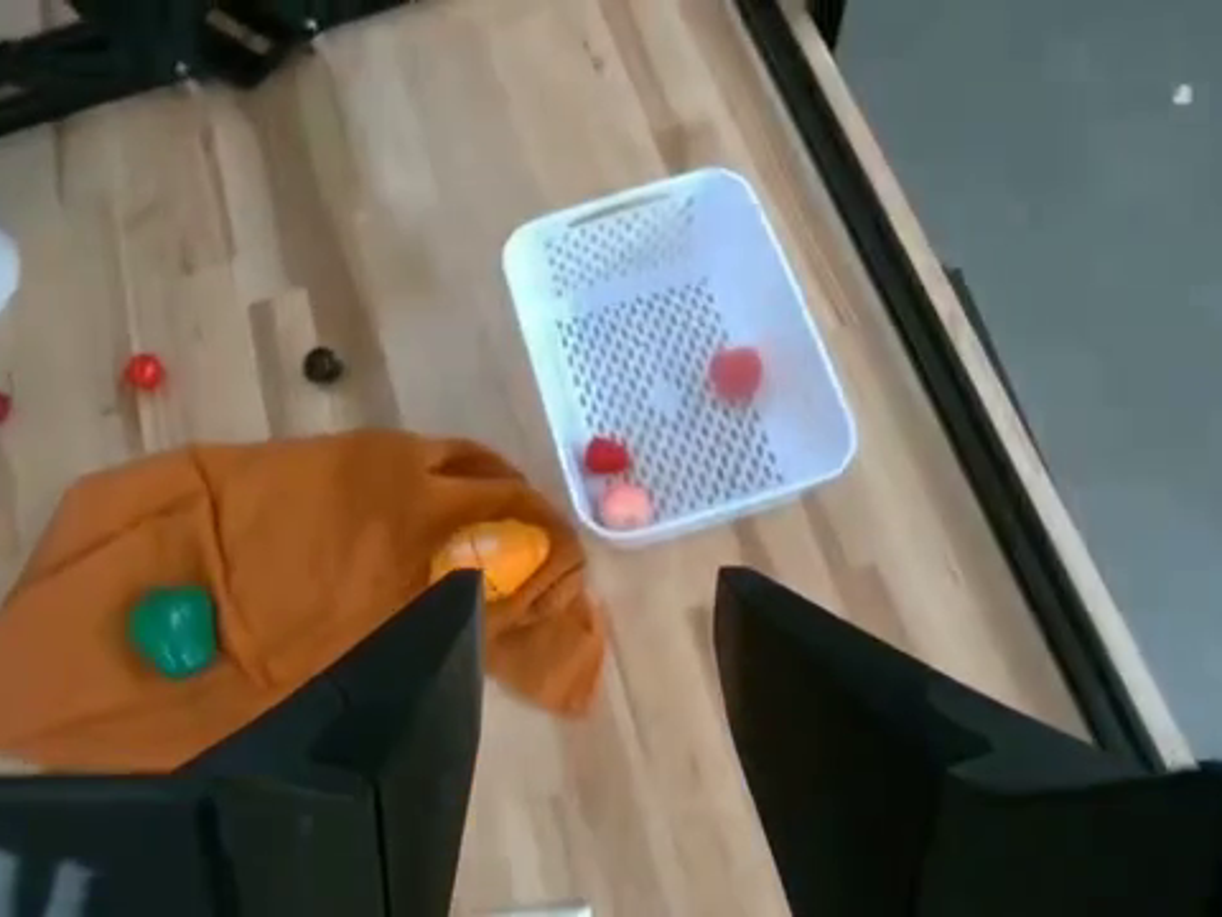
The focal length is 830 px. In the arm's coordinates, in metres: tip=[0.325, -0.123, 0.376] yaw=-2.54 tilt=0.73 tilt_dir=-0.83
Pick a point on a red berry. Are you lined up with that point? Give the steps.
Red berry: at (604, 454)
Going straight down, the gripper lands at: (640, 730)
Gap right in the image ≈ -0.014 m
Gap up in the image ≈ 0.158 m
Image right, in the arm's axes = (cos(yaw), sin(yaw)) = (cos(-2.54), sin(-2.54)) = (-0.824, -0.566)
Image up, in the arm's axes = (-sin(yaw), cos(yaw)) = (0.566, -0.824)
Move = gap right × image right + gap up × image up = -0.014 × (-0.824, -0.566) + 0.158 × (0.566, -0.824) = (0.101, -0.122) m
Target = tip + move = (0.325, -0.123) + (0.101, -0.122) = (0.426, -0.245) m
Length of the move = √(0.101² + (-0.122)²) = 0.158 m
Lined up (within 0.02 m)? 0.158 ≥ 0.02, so no
